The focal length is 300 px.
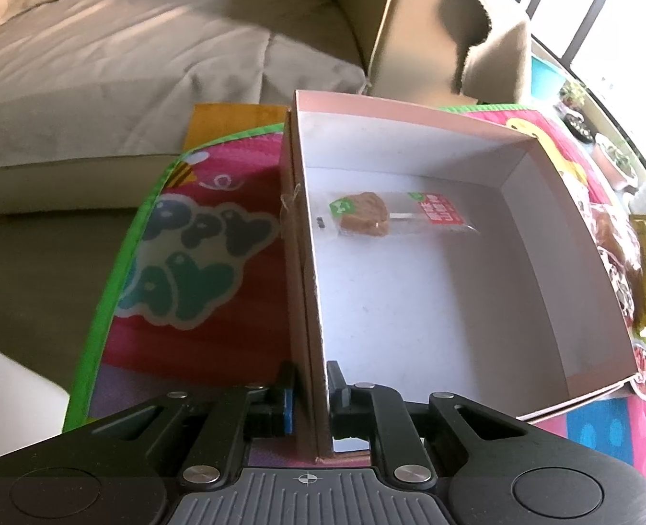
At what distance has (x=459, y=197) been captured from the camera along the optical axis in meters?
0.25

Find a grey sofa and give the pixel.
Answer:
(114, 71)

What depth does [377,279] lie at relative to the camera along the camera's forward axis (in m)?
0.20

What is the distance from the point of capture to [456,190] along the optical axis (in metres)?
0.25

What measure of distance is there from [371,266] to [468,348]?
0.293 ft

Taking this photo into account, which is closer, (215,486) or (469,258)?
(215,486)

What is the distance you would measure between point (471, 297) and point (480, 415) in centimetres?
14.0

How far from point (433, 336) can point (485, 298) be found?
0.191 feet

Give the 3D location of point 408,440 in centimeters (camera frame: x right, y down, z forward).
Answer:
(2.2, 4.4, 6.2)

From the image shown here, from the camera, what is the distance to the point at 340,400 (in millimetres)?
95

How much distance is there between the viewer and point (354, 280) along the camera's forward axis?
194mm

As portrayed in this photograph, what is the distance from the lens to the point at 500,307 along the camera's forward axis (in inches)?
7.77

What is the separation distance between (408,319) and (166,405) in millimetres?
152

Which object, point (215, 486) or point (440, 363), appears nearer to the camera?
point (215, 486)

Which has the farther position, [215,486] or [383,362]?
[383,362]

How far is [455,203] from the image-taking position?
0.794 feet

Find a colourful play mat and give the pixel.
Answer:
(189,254)

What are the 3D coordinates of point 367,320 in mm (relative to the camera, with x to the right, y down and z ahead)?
(28, 36, 181)

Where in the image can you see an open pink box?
(544, 216)

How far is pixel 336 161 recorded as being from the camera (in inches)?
9.33

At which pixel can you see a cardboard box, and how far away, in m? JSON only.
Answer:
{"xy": [433, 302], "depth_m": 0.192}
